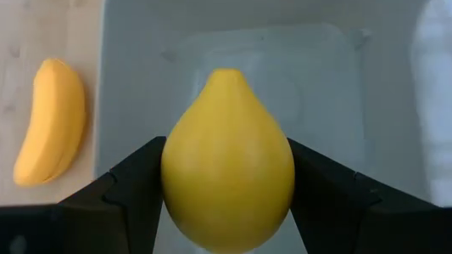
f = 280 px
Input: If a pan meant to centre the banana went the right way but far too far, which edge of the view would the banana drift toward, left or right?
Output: Right.
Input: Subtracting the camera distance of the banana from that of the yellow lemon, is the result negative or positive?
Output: Negative.
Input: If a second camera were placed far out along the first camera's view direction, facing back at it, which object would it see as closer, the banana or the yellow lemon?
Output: The banana.
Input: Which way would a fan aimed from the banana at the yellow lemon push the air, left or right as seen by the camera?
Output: Right.
